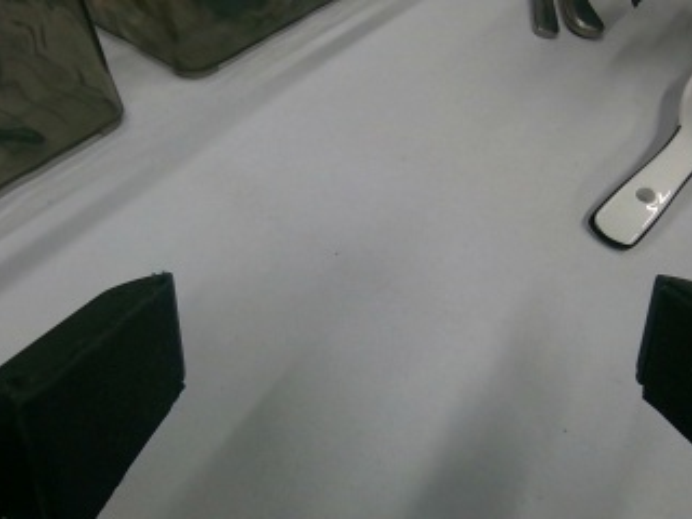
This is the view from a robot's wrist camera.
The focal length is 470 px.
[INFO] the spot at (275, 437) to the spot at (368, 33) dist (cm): 19.1
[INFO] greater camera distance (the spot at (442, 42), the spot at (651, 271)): spot at (442, 42)
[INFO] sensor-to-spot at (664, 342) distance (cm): 7.9
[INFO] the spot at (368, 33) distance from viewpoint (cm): 22.5
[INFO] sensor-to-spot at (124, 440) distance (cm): 6.7
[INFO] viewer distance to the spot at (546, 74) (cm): 21.5
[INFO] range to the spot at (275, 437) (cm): 11.4
